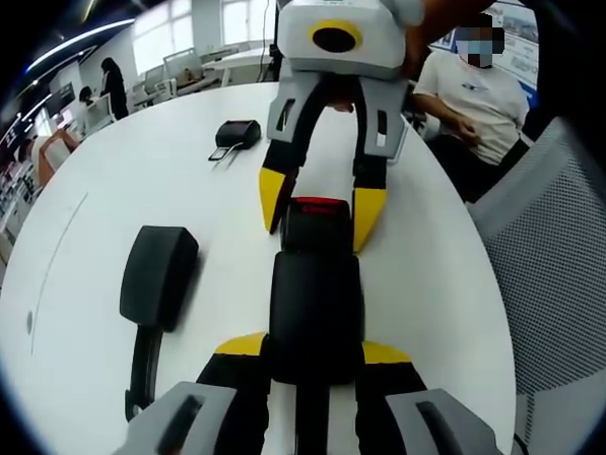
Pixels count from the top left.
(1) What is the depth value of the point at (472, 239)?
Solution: 17.3 cm.
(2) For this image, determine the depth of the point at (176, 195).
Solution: 20.1 cm.
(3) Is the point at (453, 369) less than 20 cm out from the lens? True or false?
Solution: True.
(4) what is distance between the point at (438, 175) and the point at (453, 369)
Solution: 23.0 cm.
